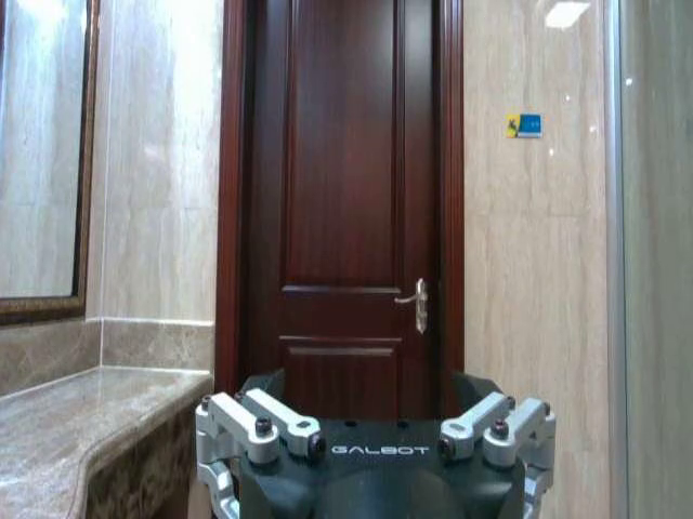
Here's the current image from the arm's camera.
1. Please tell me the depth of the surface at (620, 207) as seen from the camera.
Roughly 1173 mm.
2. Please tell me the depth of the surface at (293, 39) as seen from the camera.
Roughly 1298 mm.
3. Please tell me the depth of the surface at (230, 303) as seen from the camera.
Roughly 1129 mm.
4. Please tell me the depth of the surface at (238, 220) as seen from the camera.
Roughly 1153 mm.
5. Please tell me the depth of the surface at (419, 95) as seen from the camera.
Roughly 1300 mm.
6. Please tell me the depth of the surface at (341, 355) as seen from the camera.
Roughly 1242 mm.
